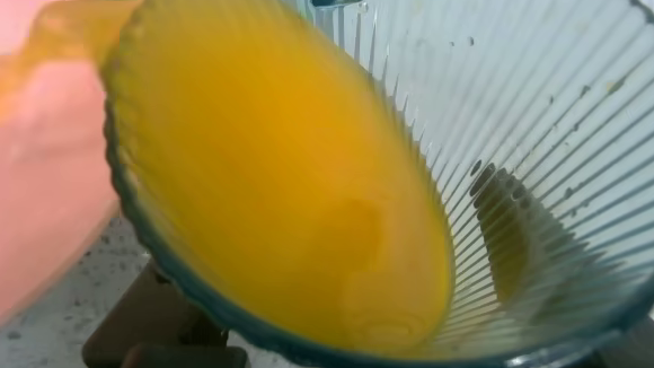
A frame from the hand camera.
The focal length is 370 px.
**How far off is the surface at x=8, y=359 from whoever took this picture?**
Approx. 12.5 cm.

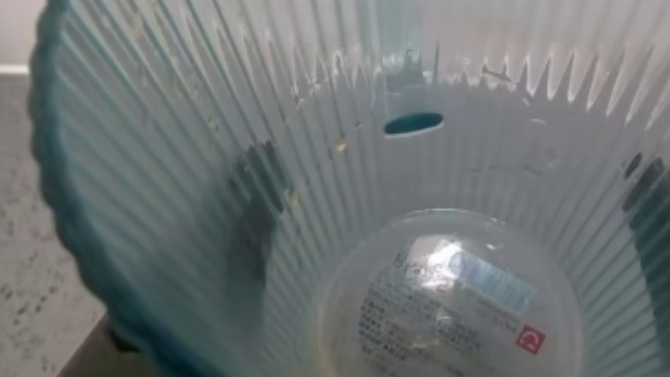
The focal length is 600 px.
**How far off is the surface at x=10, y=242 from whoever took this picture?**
Approx. 27.3 cm.

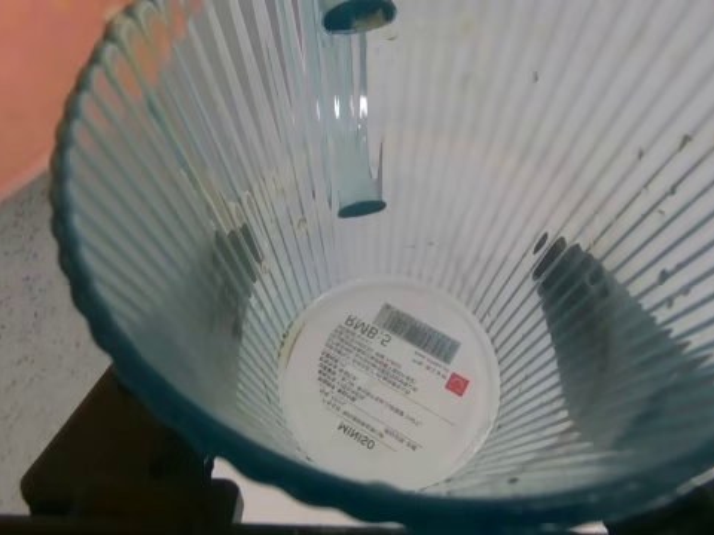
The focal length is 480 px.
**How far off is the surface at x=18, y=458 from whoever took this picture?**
Approx. 27.4 cm.

